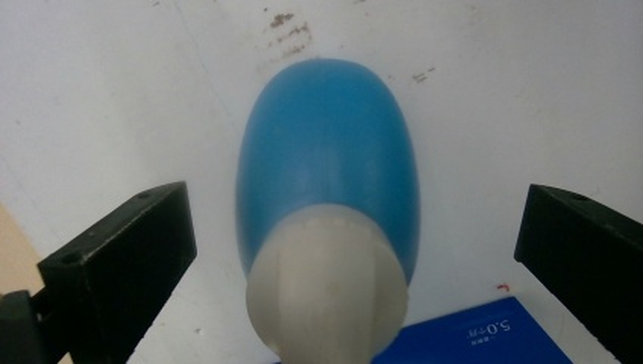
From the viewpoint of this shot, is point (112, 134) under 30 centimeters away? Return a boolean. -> True
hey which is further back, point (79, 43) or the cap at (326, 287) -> point (79, 43)
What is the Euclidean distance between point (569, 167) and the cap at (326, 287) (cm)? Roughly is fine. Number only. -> 27
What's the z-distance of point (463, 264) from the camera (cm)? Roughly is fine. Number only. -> 27
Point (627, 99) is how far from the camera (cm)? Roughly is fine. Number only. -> 23
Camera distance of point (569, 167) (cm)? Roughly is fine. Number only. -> 25
